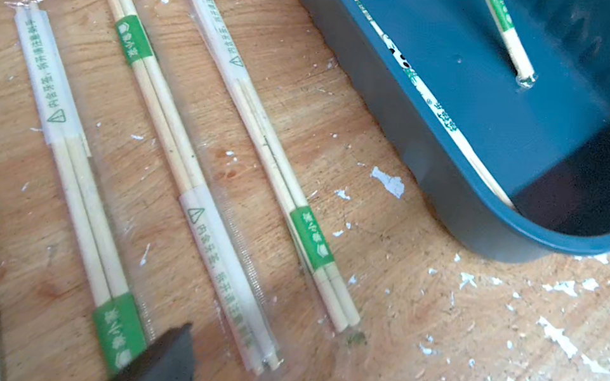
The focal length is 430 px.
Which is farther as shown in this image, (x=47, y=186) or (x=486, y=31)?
(x=486, y=31)

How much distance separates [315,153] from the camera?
0.724ft

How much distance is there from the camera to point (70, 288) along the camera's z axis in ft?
0.648

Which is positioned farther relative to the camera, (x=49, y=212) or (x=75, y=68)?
(x=75, y=68)

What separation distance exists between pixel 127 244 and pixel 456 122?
16.5 centimetres

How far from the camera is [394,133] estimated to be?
0.207 metres

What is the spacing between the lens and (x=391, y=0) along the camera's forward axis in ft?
0.837

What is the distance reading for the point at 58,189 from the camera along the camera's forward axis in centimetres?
21.1

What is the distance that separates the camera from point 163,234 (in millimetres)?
205

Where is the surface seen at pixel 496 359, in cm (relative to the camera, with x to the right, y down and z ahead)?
(8.5, 6.9, 18.9)

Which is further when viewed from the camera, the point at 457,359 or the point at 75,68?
the point at 75,68

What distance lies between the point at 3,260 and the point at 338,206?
13.0 cm

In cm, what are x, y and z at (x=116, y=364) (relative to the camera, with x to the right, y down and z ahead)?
(-6.3, 5.5, 18.5)

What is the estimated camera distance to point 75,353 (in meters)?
0.190

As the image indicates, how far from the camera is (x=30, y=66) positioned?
0.228 meters

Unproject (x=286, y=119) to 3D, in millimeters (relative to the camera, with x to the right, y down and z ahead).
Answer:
(-8, -36, 226)

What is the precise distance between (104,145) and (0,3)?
3.84 inches

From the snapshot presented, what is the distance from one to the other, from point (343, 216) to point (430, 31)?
0.125 metres

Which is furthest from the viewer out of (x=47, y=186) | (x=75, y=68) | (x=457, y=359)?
(x=75, y=68)

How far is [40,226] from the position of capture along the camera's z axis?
0.205 m

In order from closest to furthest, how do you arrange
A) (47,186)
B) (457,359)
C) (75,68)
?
(457,359) < (47,186) < (75,68)

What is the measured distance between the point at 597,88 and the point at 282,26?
0.658 ft

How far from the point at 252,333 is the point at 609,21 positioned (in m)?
0.244
